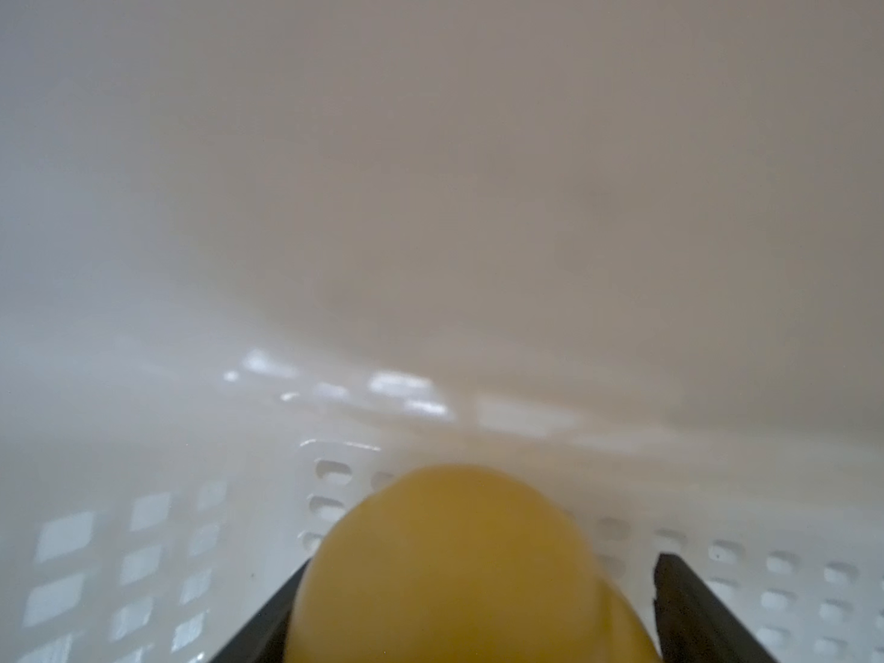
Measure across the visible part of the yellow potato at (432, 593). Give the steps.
Real span ≈ 5.3 cm
Edge pixels: (298, 593), (618, 593)
Span in pixels = 618 − 298 = 320 px
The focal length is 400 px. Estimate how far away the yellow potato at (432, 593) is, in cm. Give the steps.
Depth = focal length × real span / span in pixels = 400 × 5.3 / 320 = 6.6 cm
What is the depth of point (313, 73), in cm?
12.2
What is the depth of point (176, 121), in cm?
12.2
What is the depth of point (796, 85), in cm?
12.1
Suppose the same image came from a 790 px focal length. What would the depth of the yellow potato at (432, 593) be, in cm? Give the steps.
Depth = focal length × real span / span in pixels = 790 × 5.3 / 320 = 13.1 cm
